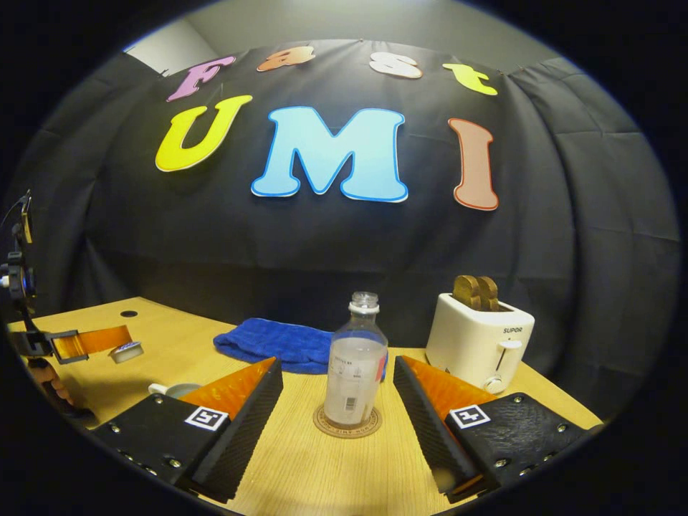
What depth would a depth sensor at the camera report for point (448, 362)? roughly 289 millimetres
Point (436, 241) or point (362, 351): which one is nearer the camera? point (362, 351)
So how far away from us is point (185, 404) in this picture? roughly 58 millimetres
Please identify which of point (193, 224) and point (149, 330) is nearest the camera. point (149, 330)
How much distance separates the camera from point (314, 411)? roughly 231 millimetres
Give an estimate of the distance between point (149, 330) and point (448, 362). roughly 614 millimetres
